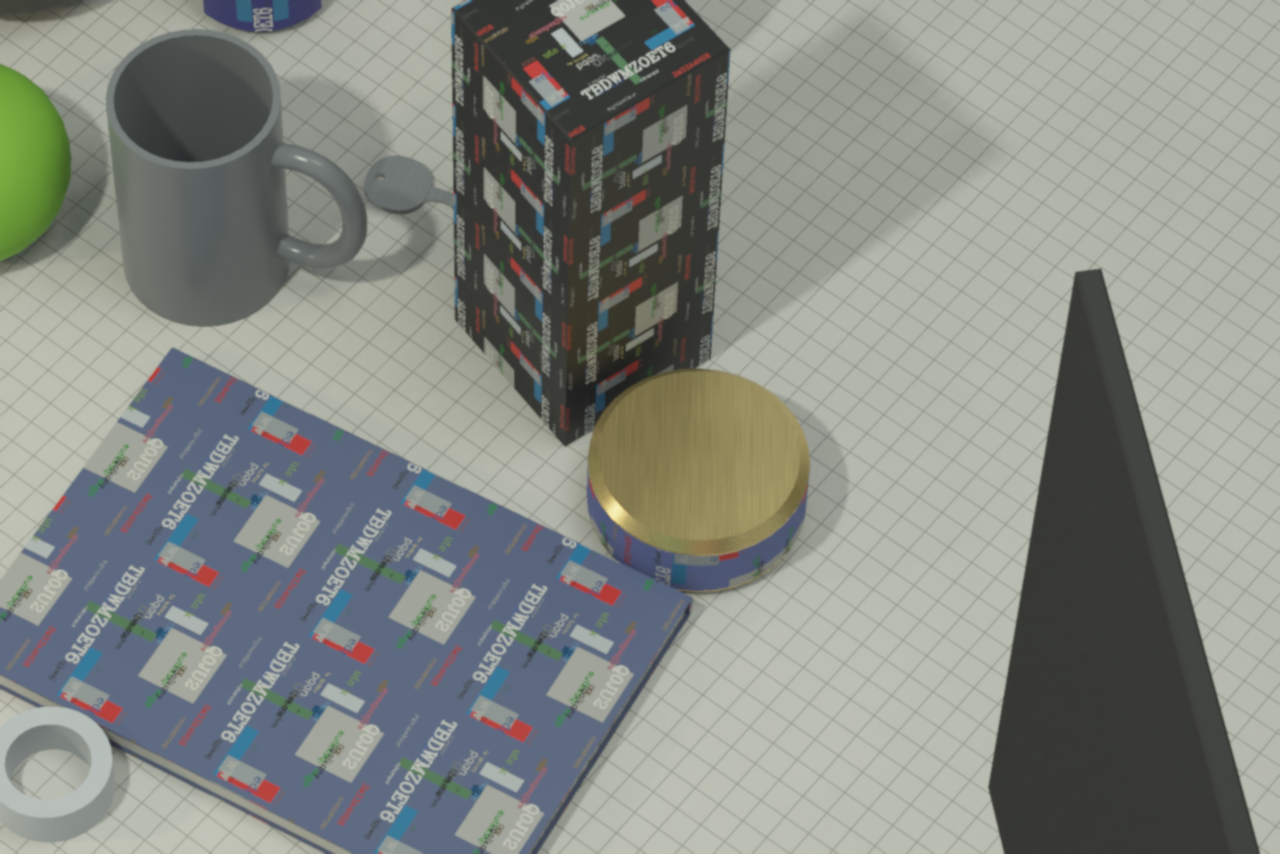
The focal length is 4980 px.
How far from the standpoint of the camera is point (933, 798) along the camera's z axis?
1.857 m

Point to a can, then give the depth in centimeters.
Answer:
(698, 479), 189.1 centimeters

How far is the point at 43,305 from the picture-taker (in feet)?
6.464

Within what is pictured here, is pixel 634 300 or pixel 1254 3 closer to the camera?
pixel 634 300

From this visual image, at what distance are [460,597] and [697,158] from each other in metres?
0.192

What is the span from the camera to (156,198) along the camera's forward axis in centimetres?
189.9

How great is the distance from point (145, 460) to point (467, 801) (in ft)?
0.640

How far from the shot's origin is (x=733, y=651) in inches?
74.42

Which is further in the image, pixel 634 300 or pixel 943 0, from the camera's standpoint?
pixel 943 0

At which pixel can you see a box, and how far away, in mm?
(586, 194), 1806 mm

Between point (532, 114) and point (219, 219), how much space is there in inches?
6.83

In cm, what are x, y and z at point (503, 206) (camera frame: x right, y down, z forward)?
(-5.1, -8.2, 186.1)

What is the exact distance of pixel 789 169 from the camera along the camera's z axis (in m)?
2.016

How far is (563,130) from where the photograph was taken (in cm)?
177.4

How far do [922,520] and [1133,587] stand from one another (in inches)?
19.29

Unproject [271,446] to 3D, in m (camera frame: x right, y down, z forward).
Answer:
(-0.142, 0.008, 1.922)

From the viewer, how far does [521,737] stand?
185.3cm

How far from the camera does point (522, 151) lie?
5.959ft
